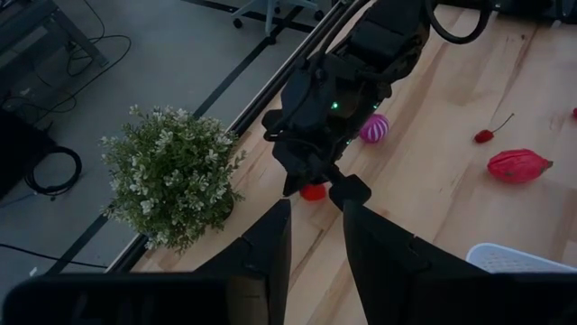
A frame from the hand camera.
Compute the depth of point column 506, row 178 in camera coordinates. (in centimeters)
41.8
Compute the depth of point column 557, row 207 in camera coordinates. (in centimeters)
40.3
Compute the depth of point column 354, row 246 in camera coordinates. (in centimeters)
9.2
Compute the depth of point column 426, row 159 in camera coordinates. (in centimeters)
48.0
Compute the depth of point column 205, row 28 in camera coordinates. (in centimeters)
237.1
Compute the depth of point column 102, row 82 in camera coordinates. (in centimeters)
226.5
